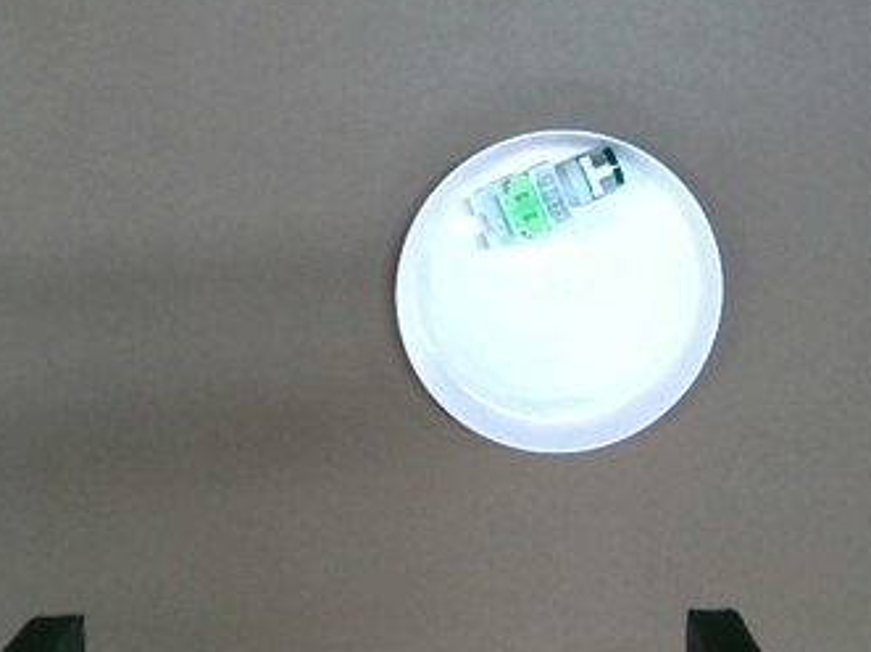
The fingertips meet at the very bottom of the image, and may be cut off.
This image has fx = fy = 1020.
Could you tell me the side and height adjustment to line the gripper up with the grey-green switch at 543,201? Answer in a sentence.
Centering the claw on the grey-green switch at 543,201 means moving it 6.3 centimeters to the right and 4.7 centimeters up.

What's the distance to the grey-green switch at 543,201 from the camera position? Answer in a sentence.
From the lens, the grey-green switch at 543,201 is about 55.3 centimeters away.

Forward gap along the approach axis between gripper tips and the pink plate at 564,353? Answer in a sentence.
The approach-axis offset between the TCP and the pink plate at 564,353 is 42.7 centimeters.

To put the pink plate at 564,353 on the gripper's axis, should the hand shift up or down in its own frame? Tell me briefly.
Shift down.

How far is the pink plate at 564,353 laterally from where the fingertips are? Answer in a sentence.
Compared with the fingertips, the pink plate at 564,353 sits off to the side by 8.0 centimeters to the right.

